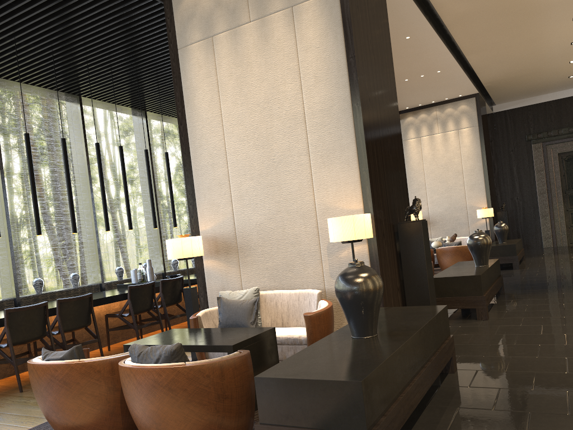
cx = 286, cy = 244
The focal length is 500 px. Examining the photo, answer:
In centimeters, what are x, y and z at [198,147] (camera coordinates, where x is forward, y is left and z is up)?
(539, 95, 105)

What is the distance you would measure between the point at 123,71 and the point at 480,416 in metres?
6.79

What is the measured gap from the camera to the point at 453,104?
12.5 meters

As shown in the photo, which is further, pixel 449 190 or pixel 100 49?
pixel 449 190

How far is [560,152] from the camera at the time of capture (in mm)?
14089

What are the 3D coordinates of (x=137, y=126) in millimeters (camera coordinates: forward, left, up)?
(9667, 2899, 2304)

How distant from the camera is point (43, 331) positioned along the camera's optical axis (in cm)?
523

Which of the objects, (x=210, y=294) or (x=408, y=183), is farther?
(x=408, y=183)

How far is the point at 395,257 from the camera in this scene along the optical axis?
4912 mm

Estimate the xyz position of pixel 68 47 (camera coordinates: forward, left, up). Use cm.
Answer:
(634, 279, 251)

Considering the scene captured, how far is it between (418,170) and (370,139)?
8.97 metres

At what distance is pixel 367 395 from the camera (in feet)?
7.44

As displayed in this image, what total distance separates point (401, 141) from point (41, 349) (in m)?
4.65

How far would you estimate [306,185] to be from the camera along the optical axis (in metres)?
4.79

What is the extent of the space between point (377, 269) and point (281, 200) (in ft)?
3.90

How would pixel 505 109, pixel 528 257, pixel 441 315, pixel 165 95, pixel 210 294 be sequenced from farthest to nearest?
1. pixel 505 109
2. pixel 528 257
3. pixel 165 95
4. pixel 210 294
5. pixel 441 315

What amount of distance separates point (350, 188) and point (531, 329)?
232 cm

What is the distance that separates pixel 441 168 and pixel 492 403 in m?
10.5

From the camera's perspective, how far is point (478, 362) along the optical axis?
4029mm

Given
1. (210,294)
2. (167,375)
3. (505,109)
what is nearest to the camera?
(167,375)

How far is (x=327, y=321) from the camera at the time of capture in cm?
419

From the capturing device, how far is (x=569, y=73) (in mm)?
12178

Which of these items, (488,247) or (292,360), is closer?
(292,360)
